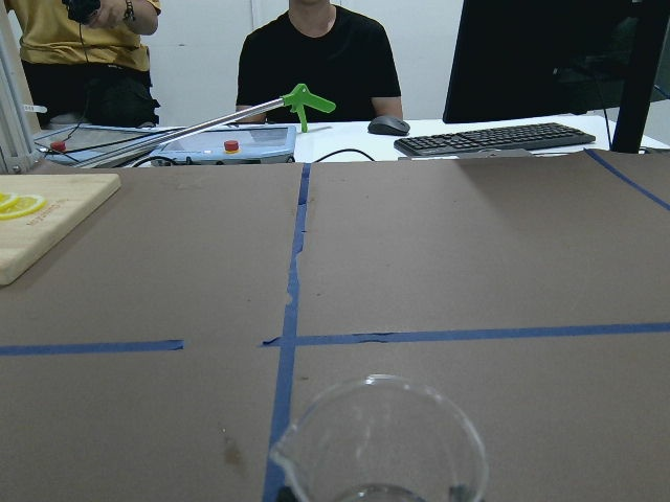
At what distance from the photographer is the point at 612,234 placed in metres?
0.471

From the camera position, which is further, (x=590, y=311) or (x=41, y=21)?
(x=41, y=21)

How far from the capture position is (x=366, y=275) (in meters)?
0.411

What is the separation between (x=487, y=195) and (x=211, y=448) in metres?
0.431

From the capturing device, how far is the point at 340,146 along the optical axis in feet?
3.712

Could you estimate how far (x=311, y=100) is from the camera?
1.222 meters

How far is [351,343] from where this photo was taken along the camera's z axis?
1.083 ft

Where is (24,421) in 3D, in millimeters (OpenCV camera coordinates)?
(-176, 98, 273)

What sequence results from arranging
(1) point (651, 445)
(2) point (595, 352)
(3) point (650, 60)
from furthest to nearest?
(3) point (650, 60), (2) point (595, 352), (1) point (651, 445)

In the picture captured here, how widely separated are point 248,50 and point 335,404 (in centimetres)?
139.3

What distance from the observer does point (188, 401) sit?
0.285m

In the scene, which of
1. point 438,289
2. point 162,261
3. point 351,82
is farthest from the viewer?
point 351,82

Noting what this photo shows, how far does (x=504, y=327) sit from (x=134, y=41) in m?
1.736

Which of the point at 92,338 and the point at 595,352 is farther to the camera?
the point at 92,338

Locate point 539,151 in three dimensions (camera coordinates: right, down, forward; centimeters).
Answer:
(44.8, -21.7, 106.7)

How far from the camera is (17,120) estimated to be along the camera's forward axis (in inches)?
24.49

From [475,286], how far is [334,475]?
0.215 meters

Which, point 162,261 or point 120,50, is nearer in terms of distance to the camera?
point 162,261

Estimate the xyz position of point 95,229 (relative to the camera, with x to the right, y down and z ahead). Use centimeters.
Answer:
(-24.9, -2.0, 50.0)

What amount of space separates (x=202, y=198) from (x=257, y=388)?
13.18 inches

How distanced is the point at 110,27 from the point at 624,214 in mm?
1648

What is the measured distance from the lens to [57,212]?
49.6 centimetres

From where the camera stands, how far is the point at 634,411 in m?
0.272
